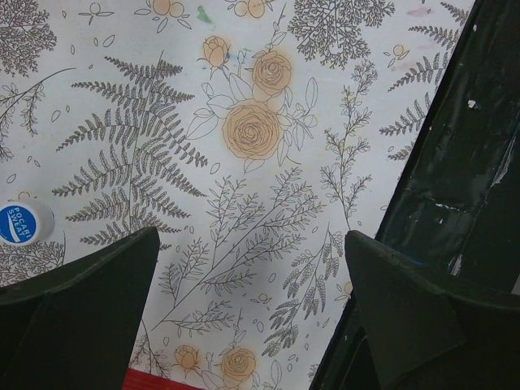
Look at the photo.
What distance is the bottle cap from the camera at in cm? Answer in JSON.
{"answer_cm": 20.0}
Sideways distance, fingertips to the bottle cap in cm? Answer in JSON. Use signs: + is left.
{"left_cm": 14.3}
